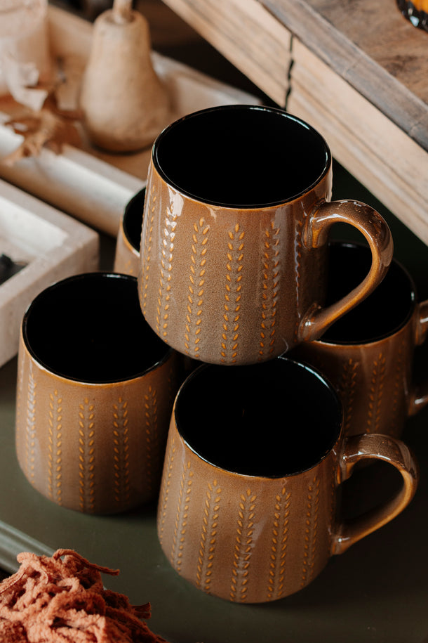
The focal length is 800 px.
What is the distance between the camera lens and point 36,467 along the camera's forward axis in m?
0.47

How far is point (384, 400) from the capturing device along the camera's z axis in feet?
1.55

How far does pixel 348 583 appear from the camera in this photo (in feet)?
1.52

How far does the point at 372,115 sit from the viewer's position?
0.49 m

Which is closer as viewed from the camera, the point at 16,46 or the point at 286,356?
the point at 286,356

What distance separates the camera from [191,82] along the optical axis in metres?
0.79

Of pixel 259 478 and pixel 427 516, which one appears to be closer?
pixel 259 478

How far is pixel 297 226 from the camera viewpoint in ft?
1.18

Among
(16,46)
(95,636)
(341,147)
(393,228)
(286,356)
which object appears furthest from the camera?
(16,46)

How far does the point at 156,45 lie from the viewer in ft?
3.26

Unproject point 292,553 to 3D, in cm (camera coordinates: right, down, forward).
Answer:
(4, 12, 41)

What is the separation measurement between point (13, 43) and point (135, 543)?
1.77 feet

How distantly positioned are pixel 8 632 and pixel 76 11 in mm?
740

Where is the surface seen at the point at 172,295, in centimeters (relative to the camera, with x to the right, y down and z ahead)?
(-2, -1, 39)

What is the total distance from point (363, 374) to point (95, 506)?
175mm

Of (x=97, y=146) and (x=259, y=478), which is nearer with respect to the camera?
(x=259, y=478)

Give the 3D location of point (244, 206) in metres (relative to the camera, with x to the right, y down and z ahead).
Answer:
(0.01, -0.05, 0.35)

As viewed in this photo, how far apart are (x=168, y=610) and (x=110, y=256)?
1.04 feet

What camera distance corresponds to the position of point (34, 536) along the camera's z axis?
0.47 m

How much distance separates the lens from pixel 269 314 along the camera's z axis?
381 millimetres

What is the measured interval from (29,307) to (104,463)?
0.10 meters

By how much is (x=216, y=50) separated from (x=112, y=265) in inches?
17.4

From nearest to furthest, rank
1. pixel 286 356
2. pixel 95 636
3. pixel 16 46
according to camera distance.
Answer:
pixel 95 636 < pixel 286 356 < pixel 16 46
